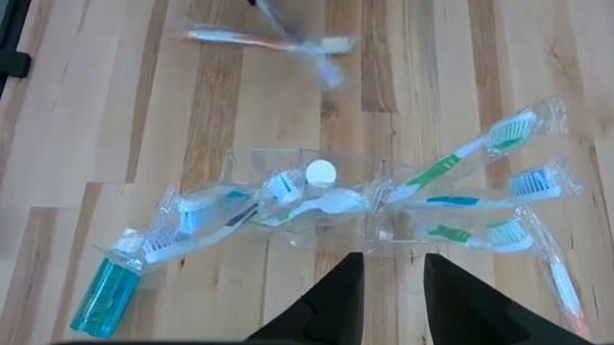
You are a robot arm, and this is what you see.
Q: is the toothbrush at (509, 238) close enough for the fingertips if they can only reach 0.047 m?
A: No
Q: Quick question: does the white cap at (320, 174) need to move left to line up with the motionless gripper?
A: No
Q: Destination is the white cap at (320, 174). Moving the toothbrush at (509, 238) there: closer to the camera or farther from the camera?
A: farther
